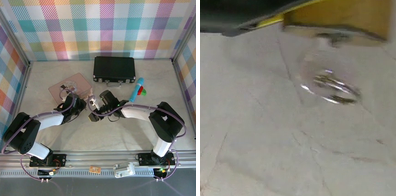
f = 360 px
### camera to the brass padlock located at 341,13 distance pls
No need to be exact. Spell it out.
Ten centimetres

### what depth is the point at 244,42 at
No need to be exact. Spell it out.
Twenty centimetres

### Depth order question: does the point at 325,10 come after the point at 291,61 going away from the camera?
No

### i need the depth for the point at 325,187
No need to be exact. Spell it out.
Sixteen centimetres

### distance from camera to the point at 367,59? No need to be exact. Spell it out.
Seventeen centimetres

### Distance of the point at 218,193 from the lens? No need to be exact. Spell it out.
Seventeen centimetres

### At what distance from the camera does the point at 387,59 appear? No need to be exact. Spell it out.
Seventeen centimetres

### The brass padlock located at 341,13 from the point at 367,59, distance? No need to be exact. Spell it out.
Eight centimetres

